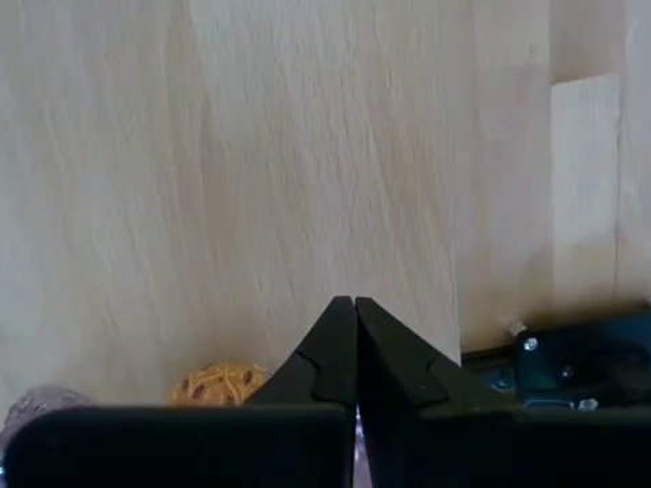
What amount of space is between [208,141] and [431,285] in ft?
0.317

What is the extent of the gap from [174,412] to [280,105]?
0.124 meters

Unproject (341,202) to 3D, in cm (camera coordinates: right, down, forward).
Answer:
(0.5, -1.5, 15.6)

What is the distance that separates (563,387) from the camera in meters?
0.323

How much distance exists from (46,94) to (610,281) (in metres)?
0.370

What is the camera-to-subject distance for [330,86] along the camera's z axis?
5.65 inches

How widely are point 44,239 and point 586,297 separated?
353 millimetres

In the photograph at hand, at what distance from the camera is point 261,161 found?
150mm

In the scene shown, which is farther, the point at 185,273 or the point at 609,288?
the point at 609,288

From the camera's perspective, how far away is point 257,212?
15.6cm

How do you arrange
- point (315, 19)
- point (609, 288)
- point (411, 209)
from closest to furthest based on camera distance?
point (315, 19) < point (411, 209) < point (609, 288)

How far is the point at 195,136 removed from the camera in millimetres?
147

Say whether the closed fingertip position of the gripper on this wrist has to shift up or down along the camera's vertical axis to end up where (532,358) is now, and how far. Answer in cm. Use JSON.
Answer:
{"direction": "down", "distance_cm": 6.5}

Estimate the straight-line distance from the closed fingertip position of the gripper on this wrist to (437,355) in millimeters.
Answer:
37

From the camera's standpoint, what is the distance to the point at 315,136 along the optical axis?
148 mm

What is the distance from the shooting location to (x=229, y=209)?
0.155 meters

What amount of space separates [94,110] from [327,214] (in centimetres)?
8.5

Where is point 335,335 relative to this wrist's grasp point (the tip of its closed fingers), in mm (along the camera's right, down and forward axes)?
(-6, -1, -28)

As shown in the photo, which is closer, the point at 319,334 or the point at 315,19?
the point at 319,334

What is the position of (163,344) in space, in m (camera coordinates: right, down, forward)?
(-0.064, 0.040, 0.171)

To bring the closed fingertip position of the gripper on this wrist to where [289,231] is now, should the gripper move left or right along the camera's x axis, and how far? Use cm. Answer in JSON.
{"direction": "left", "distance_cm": 2.1}

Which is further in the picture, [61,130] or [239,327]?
[239,327]

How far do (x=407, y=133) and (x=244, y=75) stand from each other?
0.057m

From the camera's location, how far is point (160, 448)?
0.113ft

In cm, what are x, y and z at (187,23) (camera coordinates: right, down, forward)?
(-4.3, -6.9, 13.6)

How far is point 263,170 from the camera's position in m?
0.151

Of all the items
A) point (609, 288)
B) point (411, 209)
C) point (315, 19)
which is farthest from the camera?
point (609, 288)
